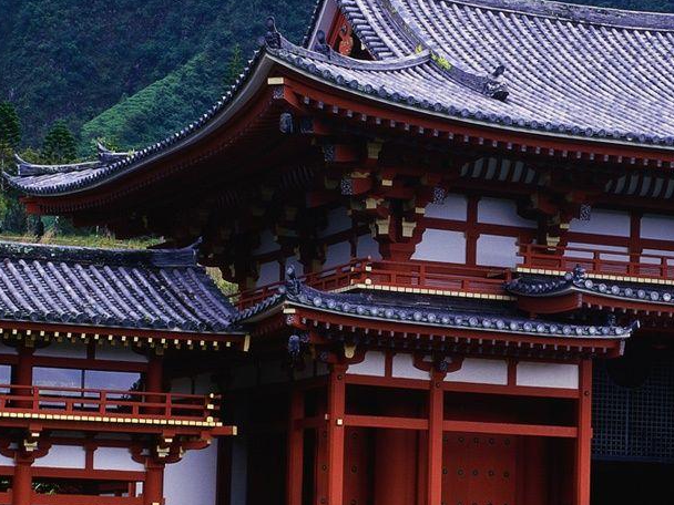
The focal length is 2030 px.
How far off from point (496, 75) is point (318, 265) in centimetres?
504

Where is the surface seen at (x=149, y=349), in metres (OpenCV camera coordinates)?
(-3.27, 1.72, 36.34)

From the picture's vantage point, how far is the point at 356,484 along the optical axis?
37.5m

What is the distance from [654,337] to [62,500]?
1198 cm

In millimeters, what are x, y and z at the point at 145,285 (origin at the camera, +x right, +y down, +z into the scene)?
(-3442, 609, 37657)

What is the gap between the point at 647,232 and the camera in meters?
39.5

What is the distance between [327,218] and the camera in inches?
1549

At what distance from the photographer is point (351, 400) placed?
123ft

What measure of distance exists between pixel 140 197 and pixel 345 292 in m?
8.70

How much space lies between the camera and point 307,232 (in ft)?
131

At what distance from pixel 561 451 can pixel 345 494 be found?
4659 mm

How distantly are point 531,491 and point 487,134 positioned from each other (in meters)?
7.22

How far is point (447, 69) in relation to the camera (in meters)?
38.8

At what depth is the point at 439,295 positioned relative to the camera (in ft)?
121

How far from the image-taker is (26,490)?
34755 mm

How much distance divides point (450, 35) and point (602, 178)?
622 cm

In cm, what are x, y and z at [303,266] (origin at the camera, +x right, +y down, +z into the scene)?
(-65, 28, 4030)

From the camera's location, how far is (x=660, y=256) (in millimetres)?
39411
